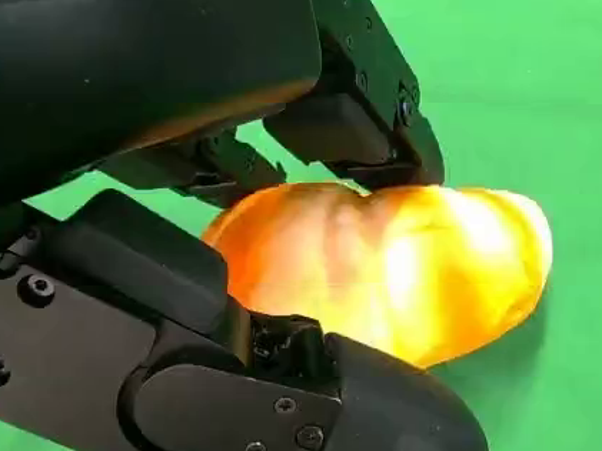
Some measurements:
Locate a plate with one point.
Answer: No plate in view, so I can't say.
